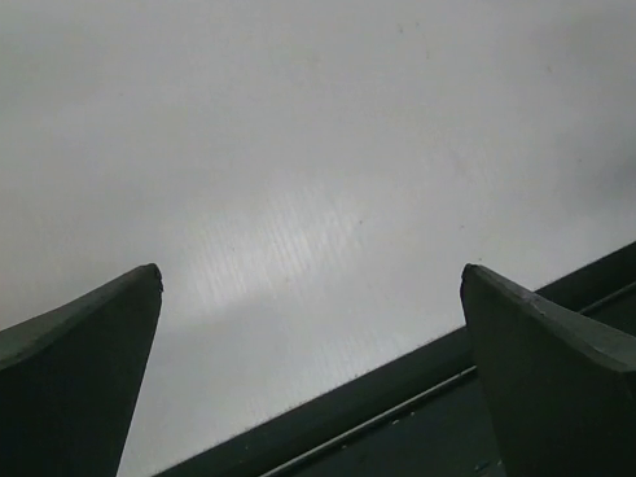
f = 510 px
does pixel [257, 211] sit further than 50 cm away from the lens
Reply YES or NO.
NO
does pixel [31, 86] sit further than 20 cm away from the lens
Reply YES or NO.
YES
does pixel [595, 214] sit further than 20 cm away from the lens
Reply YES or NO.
YES
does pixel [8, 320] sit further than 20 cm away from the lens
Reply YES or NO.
YES
